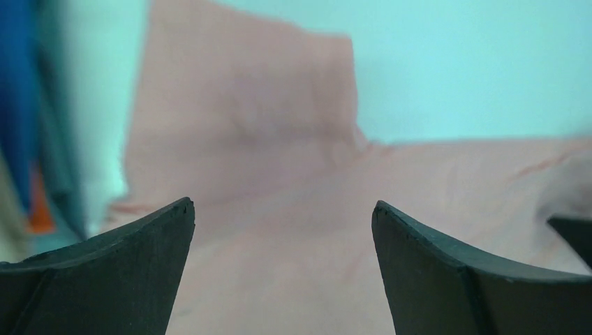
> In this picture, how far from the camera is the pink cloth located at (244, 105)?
approximately 24.5 cm
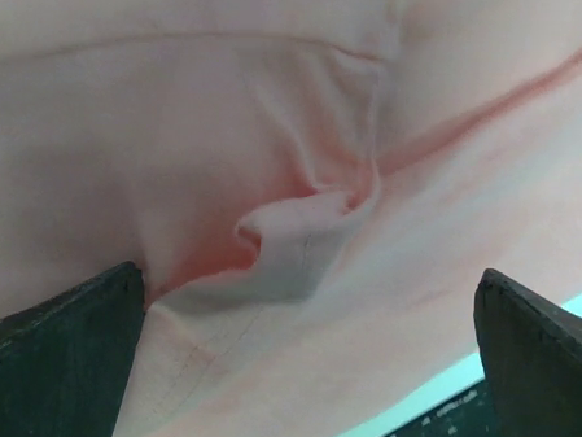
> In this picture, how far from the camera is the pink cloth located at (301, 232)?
approximately 17.0 cm
